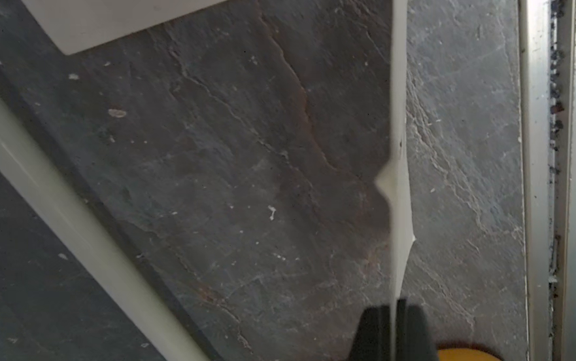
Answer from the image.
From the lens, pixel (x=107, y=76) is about 0.18m away.
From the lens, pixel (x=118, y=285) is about 0.25m away.
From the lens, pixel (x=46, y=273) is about 0.25m away.
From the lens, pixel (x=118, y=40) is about 0.17m away.
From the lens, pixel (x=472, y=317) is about 0.24m away.
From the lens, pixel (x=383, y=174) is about 0.19m away.
